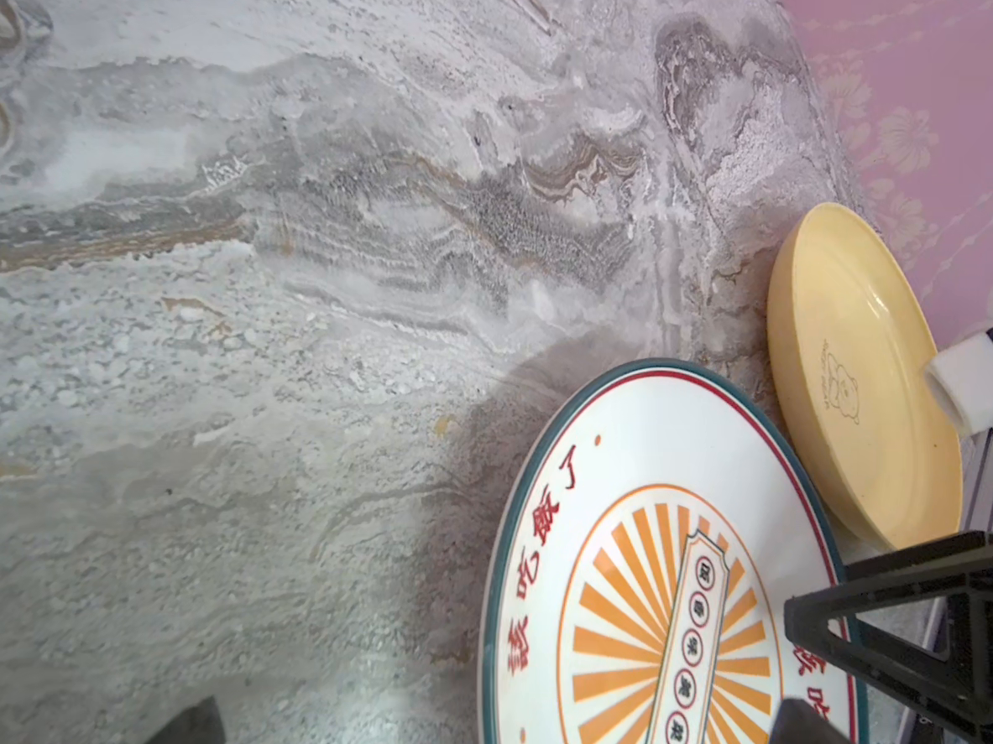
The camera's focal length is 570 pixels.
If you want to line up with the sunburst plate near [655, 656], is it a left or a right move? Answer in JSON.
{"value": "right"}
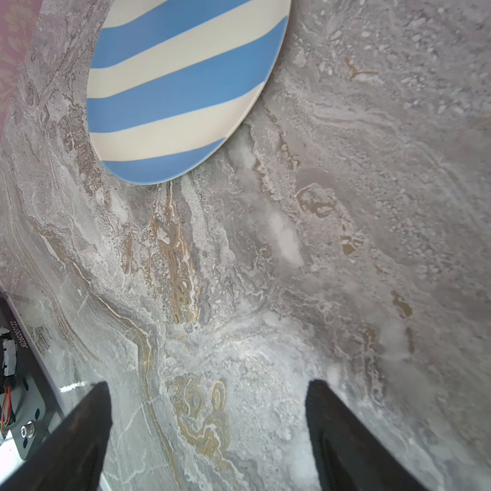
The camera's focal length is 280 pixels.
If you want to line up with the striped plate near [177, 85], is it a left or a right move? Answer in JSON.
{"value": "left"}
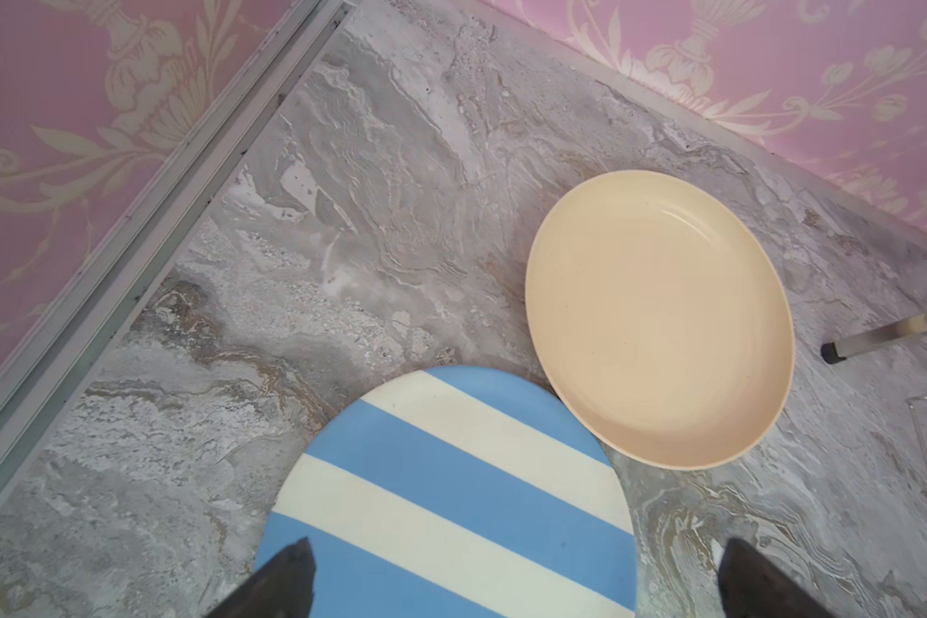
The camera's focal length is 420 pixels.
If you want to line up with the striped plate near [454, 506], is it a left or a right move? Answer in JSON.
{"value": "left"}
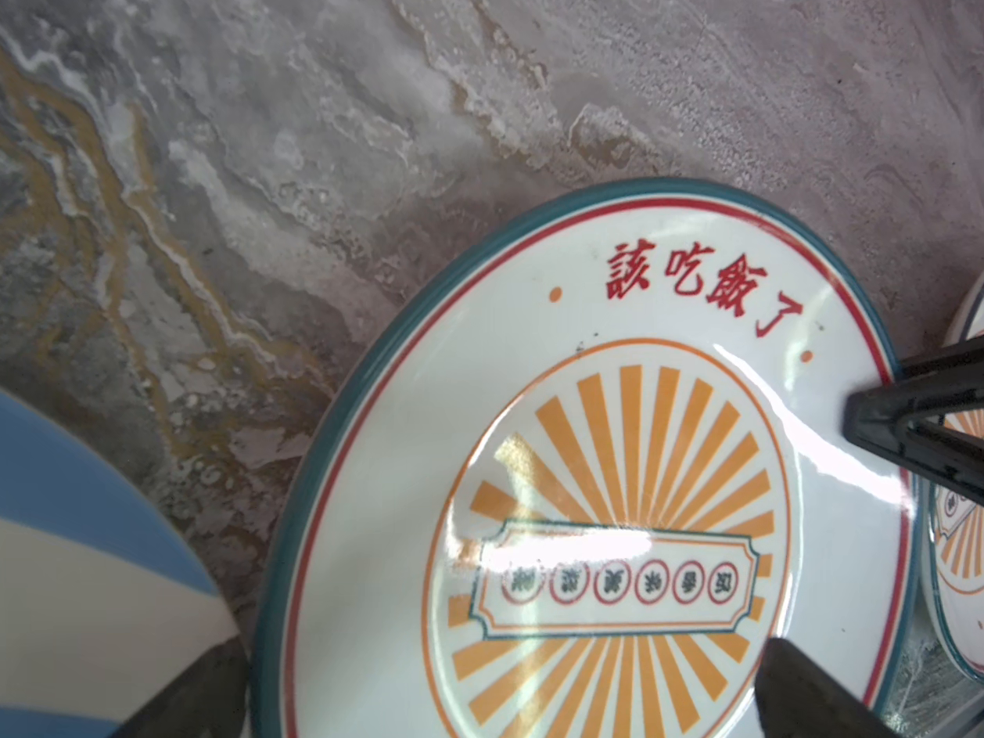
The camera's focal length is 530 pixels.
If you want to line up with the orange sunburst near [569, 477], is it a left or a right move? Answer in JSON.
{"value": "right"}
